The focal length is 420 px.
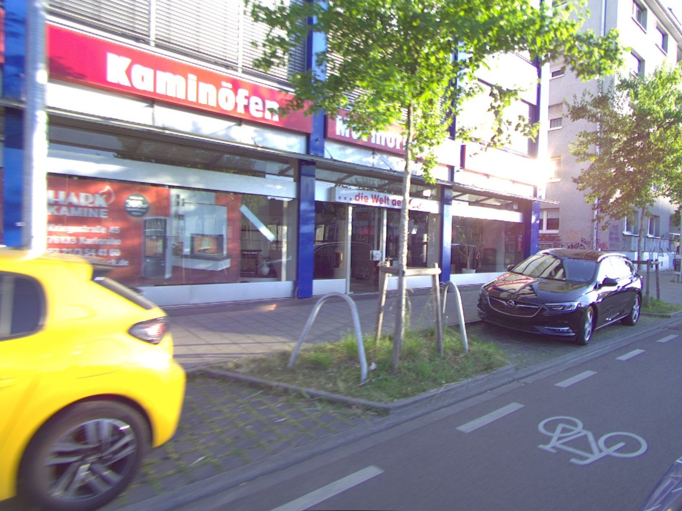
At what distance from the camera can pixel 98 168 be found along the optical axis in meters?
7.08

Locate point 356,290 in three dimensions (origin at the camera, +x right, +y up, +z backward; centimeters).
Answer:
(41, -88, -1093)

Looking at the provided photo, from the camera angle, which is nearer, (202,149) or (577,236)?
(202,149)

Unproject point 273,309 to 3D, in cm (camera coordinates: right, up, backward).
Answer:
(-126, -98, -793)

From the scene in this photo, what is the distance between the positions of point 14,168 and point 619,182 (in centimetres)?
1261

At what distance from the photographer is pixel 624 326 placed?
8374mm

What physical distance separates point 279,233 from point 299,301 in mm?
2449

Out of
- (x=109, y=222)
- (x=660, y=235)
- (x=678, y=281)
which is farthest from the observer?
(x=660, y=235)

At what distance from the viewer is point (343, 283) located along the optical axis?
1049 cm

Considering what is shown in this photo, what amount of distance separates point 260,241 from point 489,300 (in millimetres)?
6157

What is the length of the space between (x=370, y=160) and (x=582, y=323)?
5851 millimetres

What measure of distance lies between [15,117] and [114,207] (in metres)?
1.79

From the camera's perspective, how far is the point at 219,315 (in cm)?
727

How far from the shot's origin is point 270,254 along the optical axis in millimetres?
11349

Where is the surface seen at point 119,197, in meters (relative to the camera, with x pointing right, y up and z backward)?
(-3.82, 0.97, -7.40)

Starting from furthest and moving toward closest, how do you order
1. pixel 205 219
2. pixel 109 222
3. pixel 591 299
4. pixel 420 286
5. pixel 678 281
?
1. pixel 678 281
2. pixel 420 286
3. pixel 205 219
4. pixel 109 222
5. pixel 591 299

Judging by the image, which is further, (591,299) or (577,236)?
(577,236)

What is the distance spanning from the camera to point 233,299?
344 inches

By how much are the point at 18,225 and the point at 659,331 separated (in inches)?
444

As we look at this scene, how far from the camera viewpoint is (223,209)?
8.57 metres

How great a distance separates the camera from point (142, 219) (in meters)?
7.62

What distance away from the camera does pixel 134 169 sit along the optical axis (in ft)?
24.4

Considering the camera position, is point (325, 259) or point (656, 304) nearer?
point (656, 304)
